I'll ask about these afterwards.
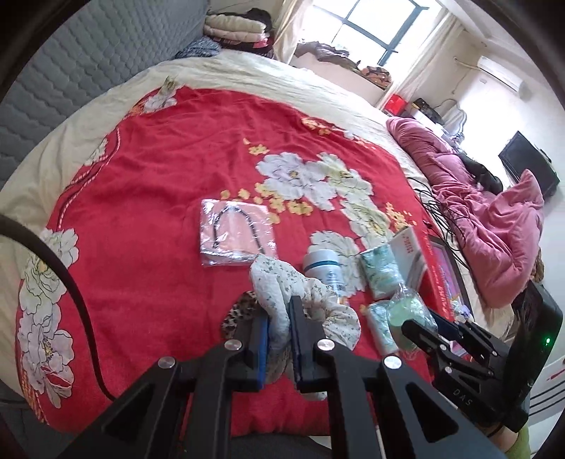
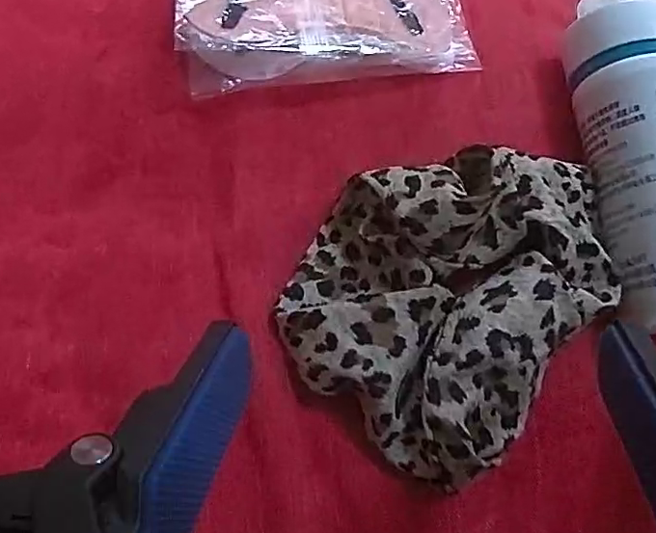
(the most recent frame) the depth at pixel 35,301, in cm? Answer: 16.2 centimetres.
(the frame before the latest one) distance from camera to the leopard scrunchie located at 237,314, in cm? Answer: 22.1 centimetres.
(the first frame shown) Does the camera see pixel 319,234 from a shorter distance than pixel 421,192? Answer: yes
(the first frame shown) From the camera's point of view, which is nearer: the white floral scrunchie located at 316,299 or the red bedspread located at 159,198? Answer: The white floral scrunchie is closer.
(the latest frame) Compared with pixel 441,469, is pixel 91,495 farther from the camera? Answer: no
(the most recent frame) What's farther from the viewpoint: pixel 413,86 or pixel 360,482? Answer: Pixel 413,86.
